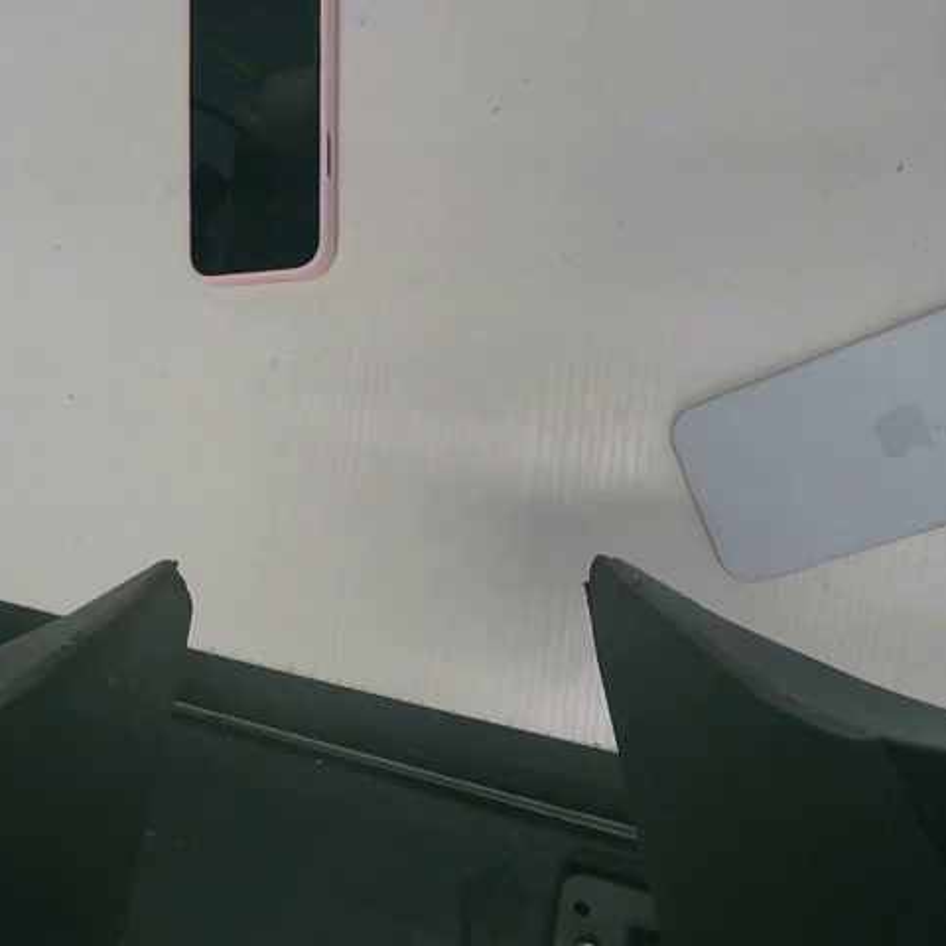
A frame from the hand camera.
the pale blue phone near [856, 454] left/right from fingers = 167 millimeters right
